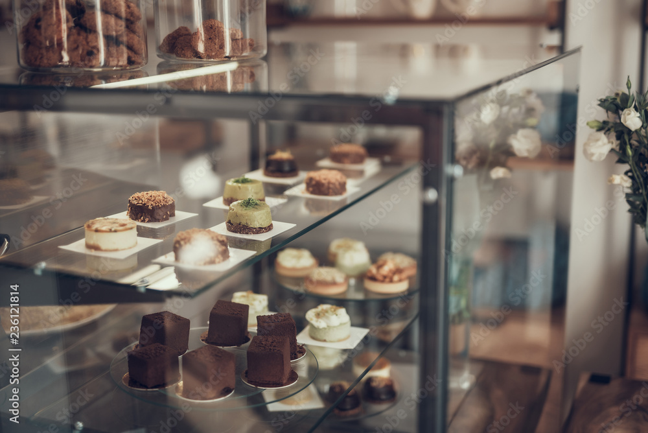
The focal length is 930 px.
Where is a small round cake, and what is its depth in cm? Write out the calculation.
Pixel: (200, 247)
Endpoints: (173, 245), (229, 249)
Span in pixels = √((229 − 173)² + (249 − 245)²) = 56 px
Actual span ≈ 6.9 cm
Distance = focal length × actual span ÷ span in pixels = 930 × 6.9 ÷ 56 = 114.6 cm
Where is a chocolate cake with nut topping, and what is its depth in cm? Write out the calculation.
Pixel: (151, 207)
Endpoints: (128, 207), (175, 206)
Span in pixels = √((175 − 128)² + (207 − 206)²) = 47 px
Actual span ≈ 6.5 cm
Distance = focal length × actual span ÷ span in pixels = 930 × 6.5 ÷ 47 = 128.6 cm
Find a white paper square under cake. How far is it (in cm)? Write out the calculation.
Pixel: (111, 253)
Endpoints: (58, 247), (161, 240)
Span in pixels = √((161 − 58)² + (247 − 240)²) = 103 px
Actual span ≈ 13.3 cm
Distance = focal length × actual span ÷ span in pixels = 930 × 13.3 ÷ 103 = 120.1 cm
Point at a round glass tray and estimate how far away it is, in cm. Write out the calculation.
Pixel: (227, 403)
Endpoints: (114, 380), (314, 378)
Span in pixels = √((314 − 114)² + (380 − 378)²) = 200 px
Actual span ≈ 28.2 cm
Distance = focal length × actual span ÷ span in pixels = 930 × 28.2 ÷ 200 = 131.1 cm
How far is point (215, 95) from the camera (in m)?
1.159
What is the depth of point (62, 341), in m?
1.478
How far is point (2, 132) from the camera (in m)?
1.384
